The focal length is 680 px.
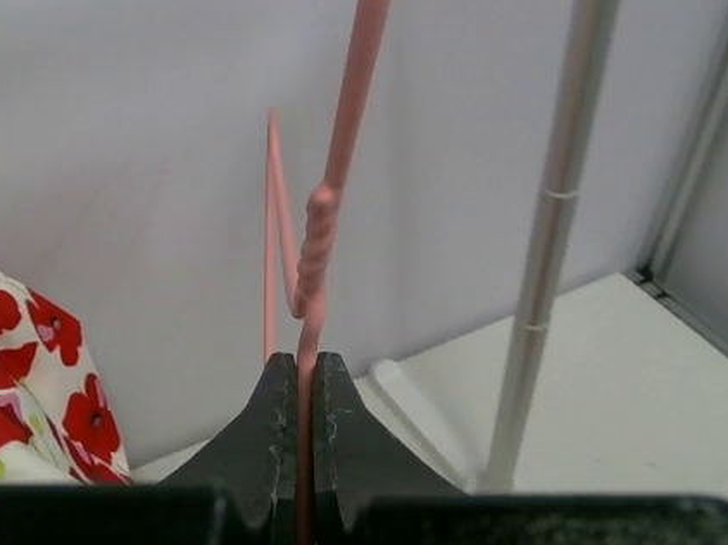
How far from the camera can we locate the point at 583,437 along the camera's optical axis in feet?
2.263

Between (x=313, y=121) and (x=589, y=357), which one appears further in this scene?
(x=589, y=357)

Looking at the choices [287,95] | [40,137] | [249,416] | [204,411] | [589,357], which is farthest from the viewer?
[589,357]

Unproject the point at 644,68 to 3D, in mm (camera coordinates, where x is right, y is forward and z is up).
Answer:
(276, 689, 201)

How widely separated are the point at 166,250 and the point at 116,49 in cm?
16.2

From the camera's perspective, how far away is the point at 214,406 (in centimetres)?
65.6

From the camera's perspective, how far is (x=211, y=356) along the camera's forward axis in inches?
24.08

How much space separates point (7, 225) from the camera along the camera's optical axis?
1.437ft

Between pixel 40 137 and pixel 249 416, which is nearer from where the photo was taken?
pixel 249 416

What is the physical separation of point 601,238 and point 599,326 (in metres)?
0.109

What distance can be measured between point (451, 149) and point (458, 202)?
0.065 m

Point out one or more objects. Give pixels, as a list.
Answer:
- hanger (351, 80)

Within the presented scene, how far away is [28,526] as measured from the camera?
0.104 ft

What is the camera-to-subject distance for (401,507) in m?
0.033

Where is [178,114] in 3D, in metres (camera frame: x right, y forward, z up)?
(-0.128, 0.461, 0.109)

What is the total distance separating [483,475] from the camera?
0.602 meters

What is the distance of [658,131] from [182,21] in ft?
1.815

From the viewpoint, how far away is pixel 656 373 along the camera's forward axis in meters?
0.756
